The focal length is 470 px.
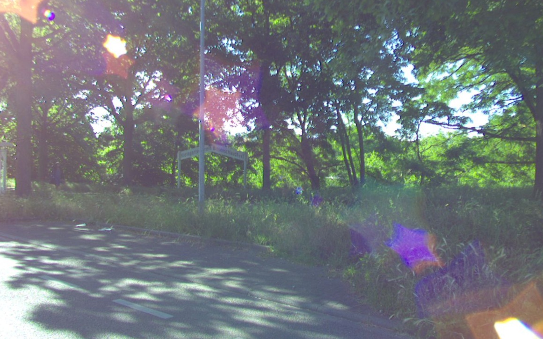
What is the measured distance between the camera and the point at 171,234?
9.81 metres

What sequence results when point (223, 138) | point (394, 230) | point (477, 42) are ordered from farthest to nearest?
point (223, 138)
point (477, 42)
point (394, 230)

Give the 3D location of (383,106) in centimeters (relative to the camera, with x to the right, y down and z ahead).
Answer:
(518, -284, 2169)

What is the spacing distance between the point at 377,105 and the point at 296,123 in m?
4.41

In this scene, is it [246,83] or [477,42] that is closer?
[477,42]

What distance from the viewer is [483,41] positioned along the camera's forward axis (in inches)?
339

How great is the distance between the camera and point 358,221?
725 centimetres

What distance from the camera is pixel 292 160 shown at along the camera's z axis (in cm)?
2605

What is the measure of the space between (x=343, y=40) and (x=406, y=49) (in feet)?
23.4

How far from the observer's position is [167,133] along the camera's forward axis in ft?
91.3

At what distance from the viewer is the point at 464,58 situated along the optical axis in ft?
84.6

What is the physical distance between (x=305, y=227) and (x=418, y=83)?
70.6 ft

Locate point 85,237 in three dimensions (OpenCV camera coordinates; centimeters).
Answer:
(-405, 143, 1007)

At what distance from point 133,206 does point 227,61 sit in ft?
24.9

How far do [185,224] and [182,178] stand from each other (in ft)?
58.4

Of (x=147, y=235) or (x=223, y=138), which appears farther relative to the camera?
(x=223, y=138)

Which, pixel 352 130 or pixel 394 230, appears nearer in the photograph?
pixel 394 230

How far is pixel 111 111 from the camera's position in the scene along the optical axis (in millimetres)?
29570

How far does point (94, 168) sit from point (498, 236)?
109ft

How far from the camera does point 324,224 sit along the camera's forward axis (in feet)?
25.3

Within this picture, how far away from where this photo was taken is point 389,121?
69.4 feet

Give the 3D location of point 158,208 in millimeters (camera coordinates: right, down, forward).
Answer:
(-3119, 1047, 12813)

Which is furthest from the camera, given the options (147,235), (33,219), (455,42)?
(33,219)
